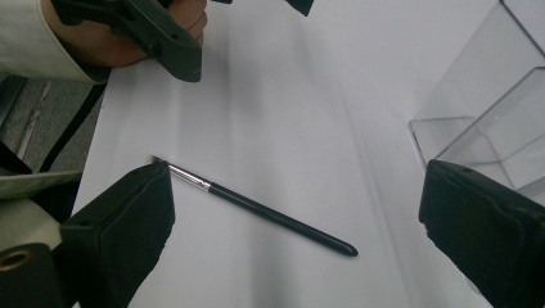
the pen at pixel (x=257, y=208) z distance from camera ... 182 mm.
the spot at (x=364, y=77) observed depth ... 245 mm.
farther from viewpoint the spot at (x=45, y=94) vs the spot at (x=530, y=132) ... The spot at (x=45, y=94).
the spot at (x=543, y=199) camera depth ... 118 mm.
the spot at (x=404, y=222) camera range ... 183 mm.
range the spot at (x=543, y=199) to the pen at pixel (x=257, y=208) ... 141 mm.
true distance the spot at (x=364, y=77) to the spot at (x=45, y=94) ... 1259 mm.
